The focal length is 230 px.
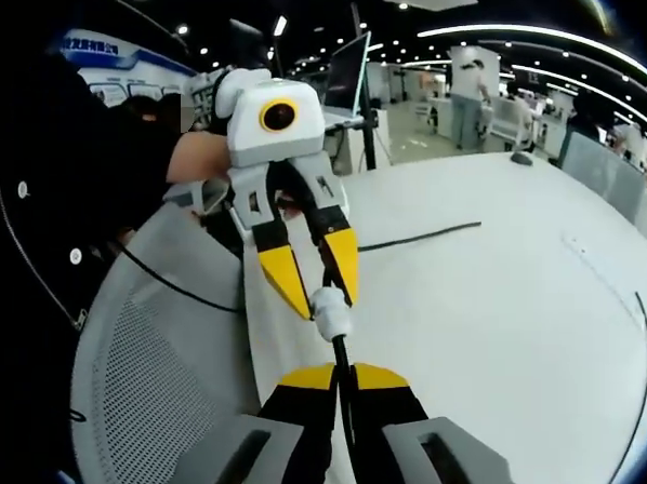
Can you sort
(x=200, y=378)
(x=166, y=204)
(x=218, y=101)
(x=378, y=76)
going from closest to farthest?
(x=218, y=101) → (x=200, y=378) → (x=166, y=204) → (x=378, y=76)

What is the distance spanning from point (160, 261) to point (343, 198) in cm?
22.0

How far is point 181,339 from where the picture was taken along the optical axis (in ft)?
0.61

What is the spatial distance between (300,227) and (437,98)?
4.32 metres

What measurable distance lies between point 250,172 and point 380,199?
0.34m

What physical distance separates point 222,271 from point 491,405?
1.263ft

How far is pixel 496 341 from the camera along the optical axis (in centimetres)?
18.6

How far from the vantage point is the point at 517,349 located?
16.8cm

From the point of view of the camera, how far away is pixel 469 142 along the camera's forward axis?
269.3cm

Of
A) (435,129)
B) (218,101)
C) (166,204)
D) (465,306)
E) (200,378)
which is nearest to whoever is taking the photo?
(218,101)

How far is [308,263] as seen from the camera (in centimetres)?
34.6

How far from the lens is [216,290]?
0.29 meters

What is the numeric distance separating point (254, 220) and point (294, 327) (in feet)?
0.52

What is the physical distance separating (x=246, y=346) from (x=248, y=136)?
246mm

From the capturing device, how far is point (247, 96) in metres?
0.13

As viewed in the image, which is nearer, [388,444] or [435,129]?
[388,444]

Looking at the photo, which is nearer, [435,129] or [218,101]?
[218,101]

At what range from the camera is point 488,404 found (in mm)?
136

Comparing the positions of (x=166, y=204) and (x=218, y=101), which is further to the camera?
(x=166, y=204)

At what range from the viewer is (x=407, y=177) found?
1.754 ft

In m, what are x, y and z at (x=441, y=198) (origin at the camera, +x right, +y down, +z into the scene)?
(0.250, -0.096, 0.436)

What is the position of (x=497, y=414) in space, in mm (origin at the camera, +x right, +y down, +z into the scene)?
(166, 164, 123)

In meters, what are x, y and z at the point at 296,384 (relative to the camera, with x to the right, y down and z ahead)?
(-0.011, 0.056, 0.078)
